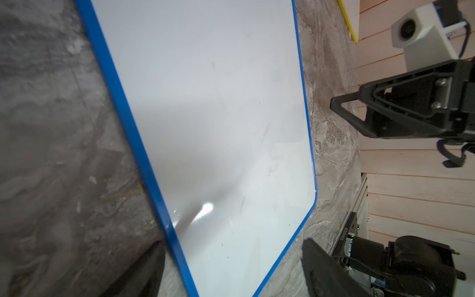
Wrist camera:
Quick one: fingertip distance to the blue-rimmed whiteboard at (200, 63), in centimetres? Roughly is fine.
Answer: 11 cm
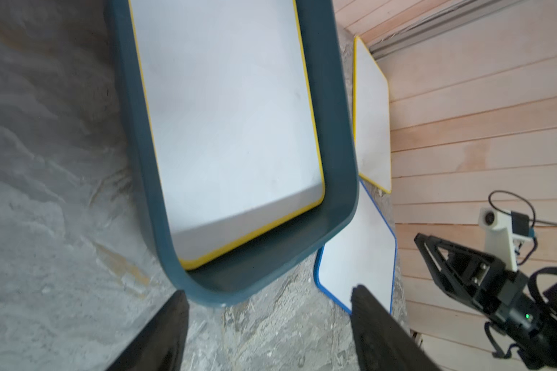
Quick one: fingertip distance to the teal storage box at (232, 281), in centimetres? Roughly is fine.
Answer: 7 cm
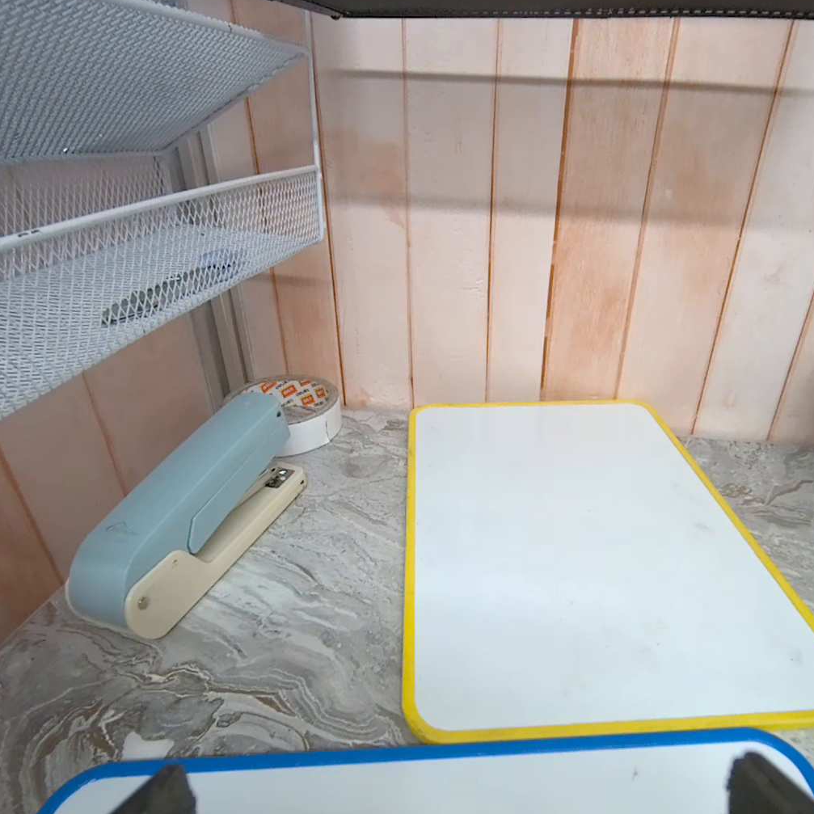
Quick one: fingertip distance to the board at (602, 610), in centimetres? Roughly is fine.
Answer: 21 cm
